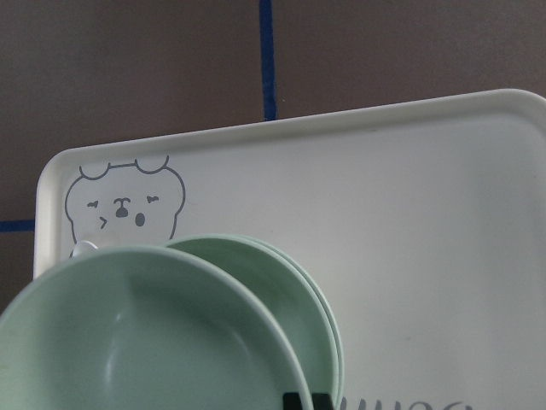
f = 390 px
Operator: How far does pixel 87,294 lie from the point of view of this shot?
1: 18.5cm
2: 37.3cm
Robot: 1: 18.5cm
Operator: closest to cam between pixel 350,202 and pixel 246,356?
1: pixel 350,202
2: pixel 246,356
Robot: 2: pixel 246,356
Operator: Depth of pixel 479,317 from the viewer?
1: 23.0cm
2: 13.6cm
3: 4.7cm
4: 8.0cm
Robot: 1: 23.0cm
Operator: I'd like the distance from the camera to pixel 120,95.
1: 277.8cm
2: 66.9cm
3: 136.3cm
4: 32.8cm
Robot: 4: 32.8cm
